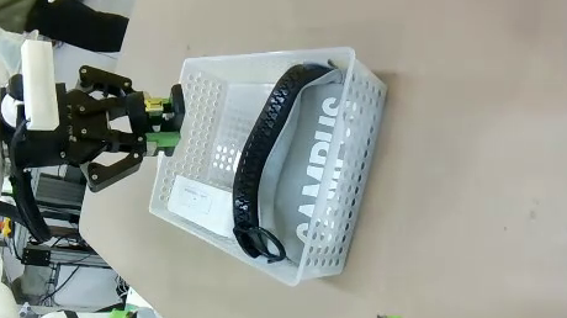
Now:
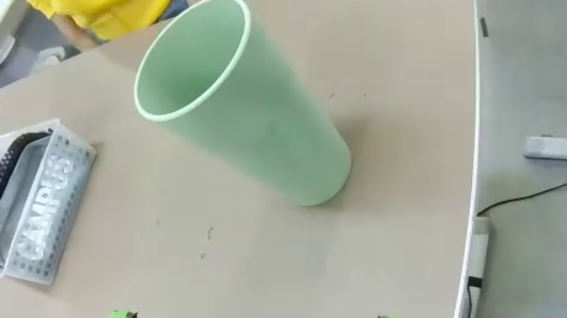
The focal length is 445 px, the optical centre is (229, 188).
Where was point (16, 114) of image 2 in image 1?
[197, 14]
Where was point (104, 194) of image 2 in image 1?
[422, 156]
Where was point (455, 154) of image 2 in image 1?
out of view
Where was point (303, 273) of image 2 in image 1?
out of view
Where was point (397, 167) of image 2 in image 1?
out of view
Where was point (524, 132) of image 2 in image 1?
out of view
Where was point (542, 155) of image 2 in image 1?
out of view
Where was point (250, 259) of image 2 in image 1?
out of view
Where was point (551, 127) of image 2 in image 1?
out of view
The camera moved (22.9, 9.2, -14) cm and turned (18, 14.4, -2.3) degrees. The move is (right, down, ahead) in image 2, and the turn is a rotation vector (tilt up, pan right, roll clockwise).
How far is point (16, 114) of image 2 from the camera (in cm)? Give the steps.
Same point in image 1: (197, 14)
Lens distortion: too large to triangulate
Depth by eye ≈ 88.2 cm
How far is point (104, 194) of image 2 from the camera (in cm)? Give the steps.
Same point in image 1: (422, 156)
Lens distortion: too large to triangulate
Depth by eye ≈ 53.4 cm
